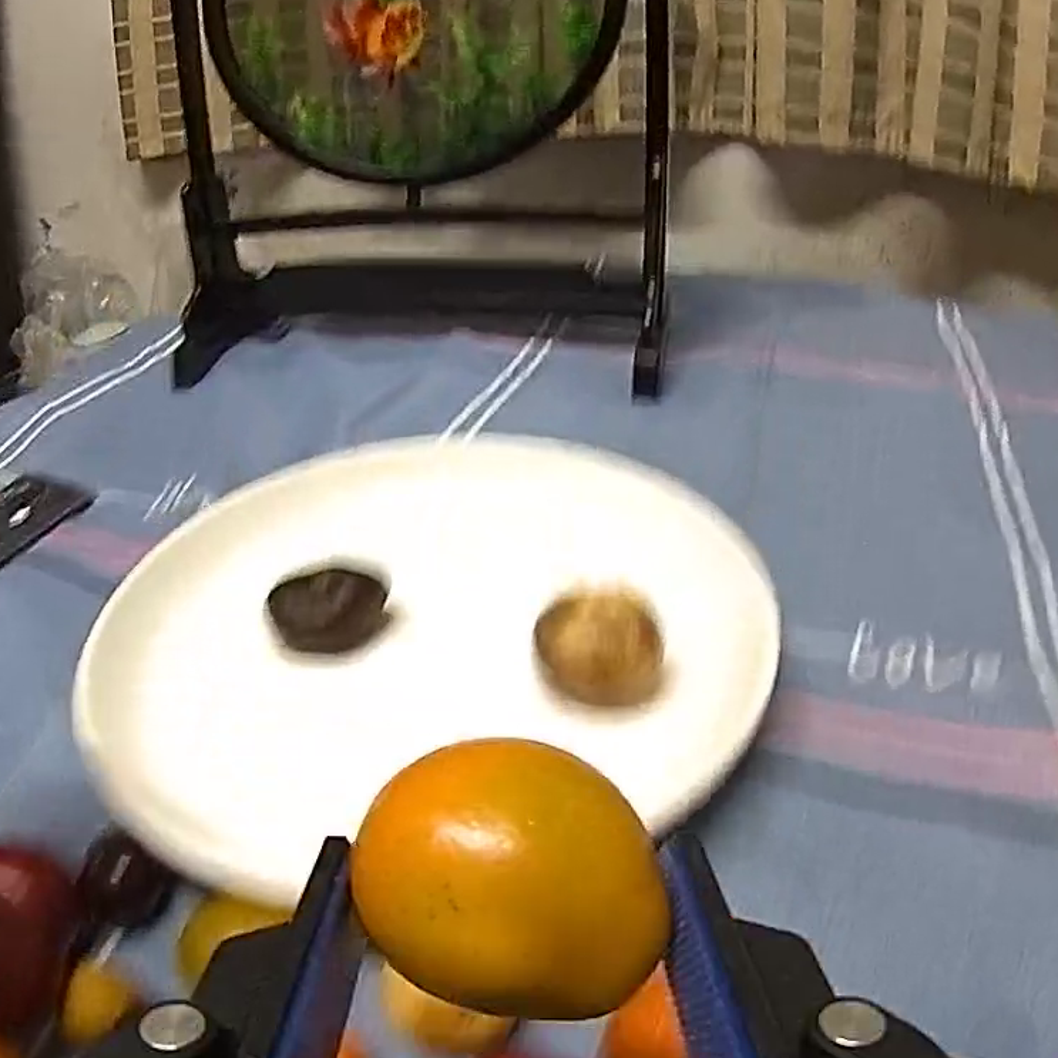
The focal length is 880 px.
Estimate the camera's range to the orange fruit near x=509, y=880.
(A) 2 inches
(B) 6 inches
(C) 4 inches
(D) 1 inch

(C) 4 inches

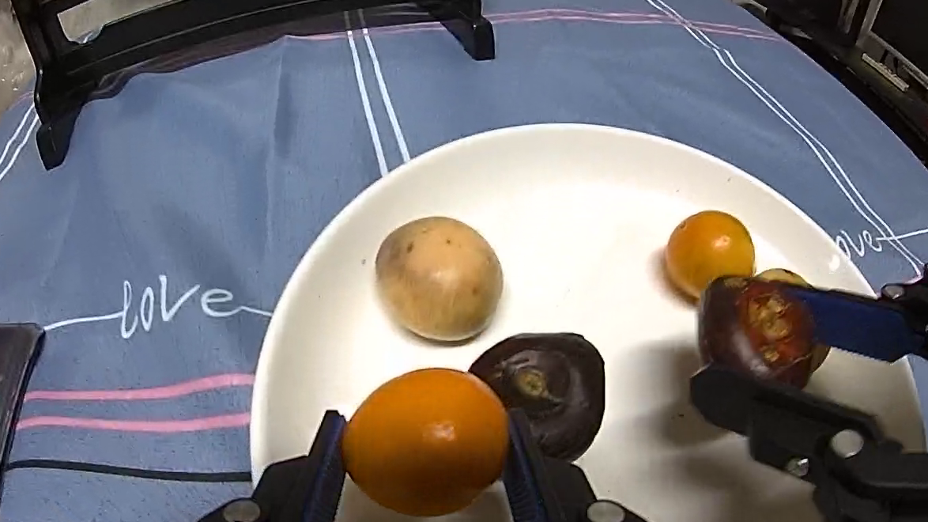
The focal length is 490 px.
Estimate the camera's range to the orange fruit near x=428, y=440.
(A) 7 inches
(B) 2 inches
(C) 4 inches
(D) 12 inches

(C) 4 inches

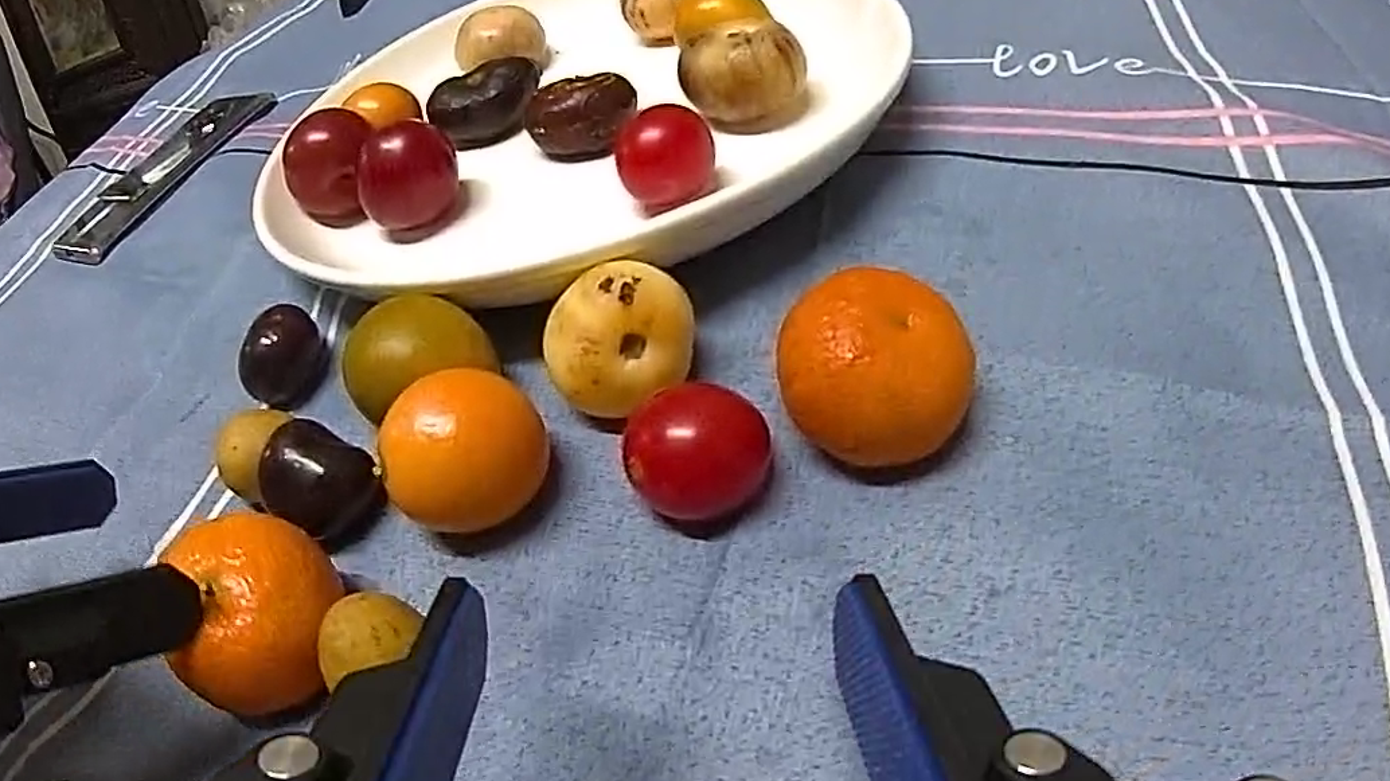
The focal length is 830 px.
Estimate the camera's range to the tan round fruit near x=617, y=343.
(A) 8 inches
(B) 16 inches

(A) 8 inches

